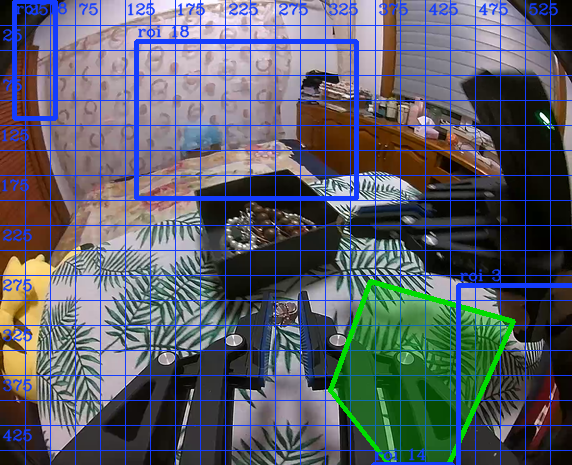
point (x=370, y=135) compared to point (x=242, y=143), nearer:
Point (x=370, y=135)
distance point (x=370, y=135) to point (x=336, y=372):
1581 millimeters
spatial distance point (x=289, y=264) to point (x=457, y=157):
1191 millimeters
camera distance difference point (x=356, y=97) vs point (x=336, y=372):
1313 millimeters
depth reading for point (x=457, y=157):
829 millimeters
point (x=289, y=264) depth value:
207 millimeters
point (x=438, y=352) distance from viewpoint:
155 millimeters
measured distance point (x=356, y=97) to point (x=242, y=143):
1121 millimeters
